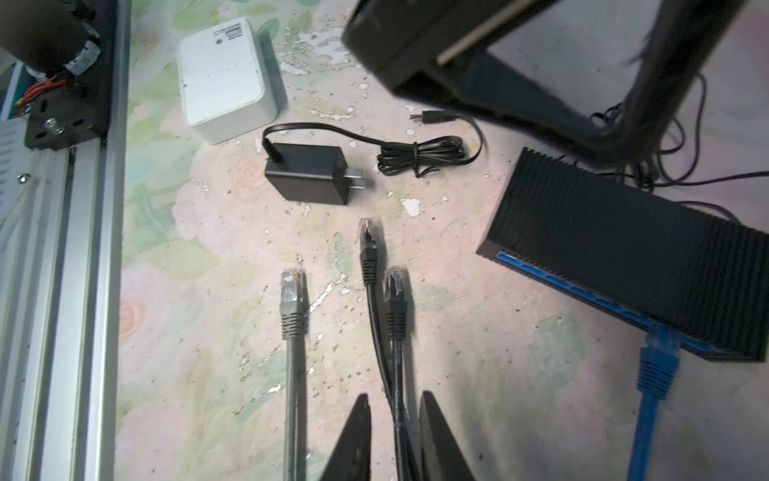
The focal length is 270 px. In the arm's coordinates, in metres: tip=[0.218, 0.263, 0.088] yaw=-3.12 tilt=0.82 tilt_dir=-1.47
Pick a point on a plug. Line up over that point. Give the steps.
Plug: at (308, 172)
Spot straight below the gripper: (397, 387)
Offset right in the picture ~ -0.056 m
Offset up in the picture ~ 0.122 m
Picture right, in the arm's axes = (cos(yaw), sin(yaw)) = (cos(-3.12), sin(-3.12)) = (-1.000, -0.022)
Picture up, in the arm's axes = (-sin(yaw), cos(yaw)) = (0.022, -1.000)
Move = offset right * picture right + offset up * picture up = -0.056 * (-1.000, -0.022) + 0.122 * (0.022, -1.000) = (0.059, -0.121) m
New position = tip + move = (0.218, 0.263) + (0.059, -0.121) = (0.277, 0.142) m
Length of the move = sqrt(0.059**2 + (-0.121)**2) = 0.135 m
Lined up to begin with (within 0.02 m)? 0.135 >= 0.02, so no
